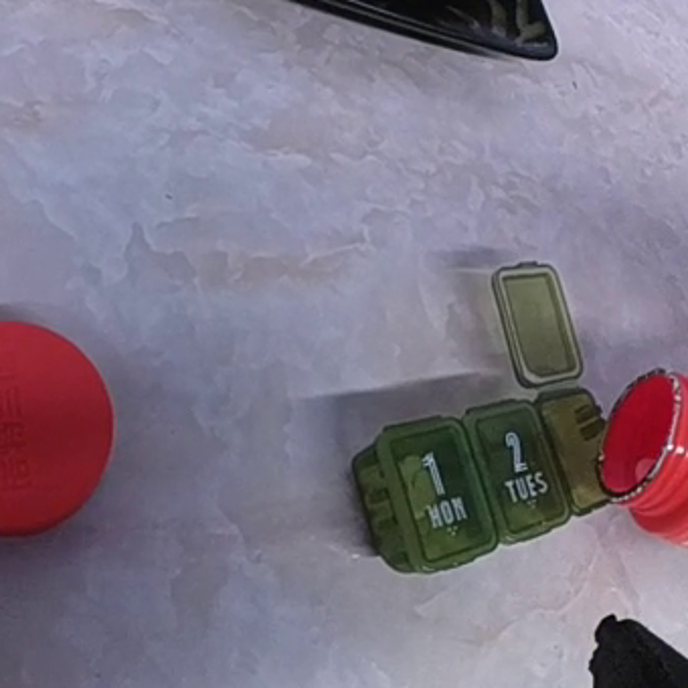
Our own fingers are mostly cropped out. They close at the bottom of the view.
Operator: Is the red cap at pixel (7,403) on the left or right of the gripper as seen in the photo?
Robot: Left.
Operator: Question for the scene: gripper goes 10 centimeters ahead in its facing direction — is the red cap at pixel (7,403) still beyond it?
Robot: No.
